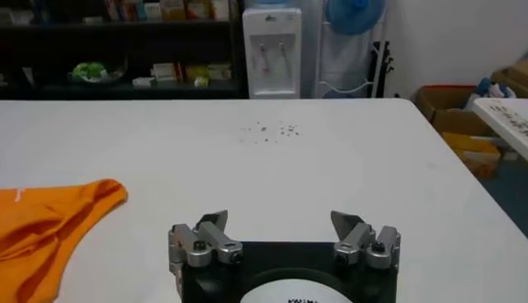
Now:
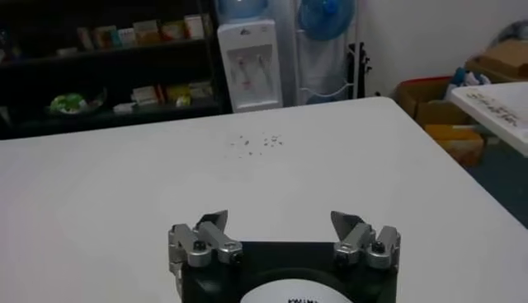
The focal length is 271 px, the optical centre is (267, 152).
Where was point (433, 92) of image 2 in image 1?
[454, 100]
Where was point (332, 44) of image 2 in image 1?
[357, 40]
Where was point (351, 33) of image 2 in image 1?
[378, 31]
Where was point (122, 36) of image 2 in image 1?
[148, 10]
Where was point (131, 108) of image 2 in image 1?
[150, 82]
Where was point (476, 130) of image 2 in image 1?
[494, 143]
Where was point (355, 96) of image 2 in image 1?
[373, 96]
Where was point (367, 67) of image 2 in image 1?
[389, 68]
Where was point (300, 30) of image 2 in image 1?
[326, 22]
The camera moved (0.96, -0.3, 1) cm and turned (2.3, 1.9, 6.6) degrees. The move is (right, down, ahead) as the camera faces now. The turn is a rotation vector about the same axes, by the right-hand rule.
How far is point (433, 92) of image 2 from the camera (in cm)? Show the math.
Match in image 1: (454, 100)
Lens distortion: small
Without the rotation = (454, 100) rotated by (-2.3, -1.9, -6.6) degrees = (433, 92)
Shift in x = 433 − 433 = 0 px, too small to triangulate
Depth ≈ 182.8 cm
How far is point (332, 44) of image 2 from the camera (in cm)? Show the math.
Match in image 1: (357, 40)
Lens distortion: small
Without the rotation = (357, 40) rotated by (-2.3, -1.9, -6.6) degrees = (333, 45)
Shift in x = 333 − 332 = 1 px, too small to triangulate
Depth ≈ 176.8 cm
